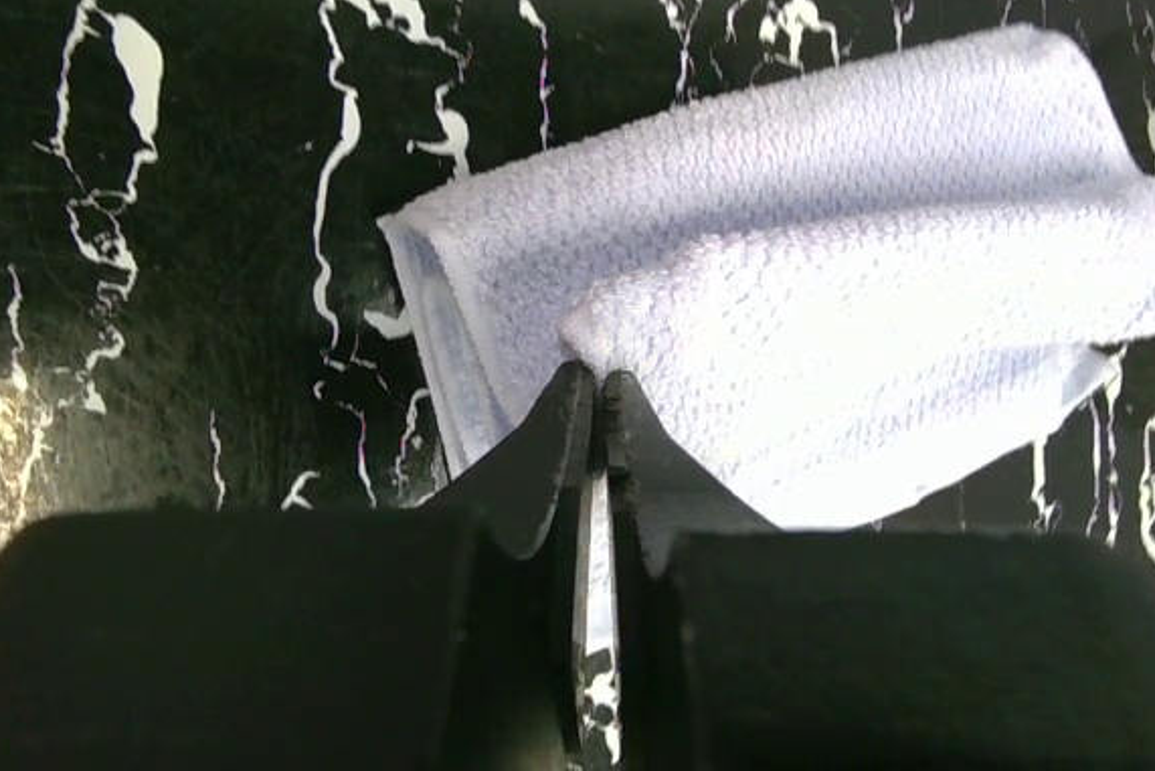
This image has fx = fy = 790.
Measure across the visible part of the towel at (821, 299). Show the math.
Real size ~ 13.3 cm
Edges: (762, 87), (883, 516)
Apparent size = sqrt((883 - 762)**2 + (516 - 87)**2) = 446 px
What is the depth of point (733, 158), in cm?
20.8
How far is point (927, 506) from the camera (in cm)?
27.2
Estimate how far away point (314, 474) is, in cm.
18.5
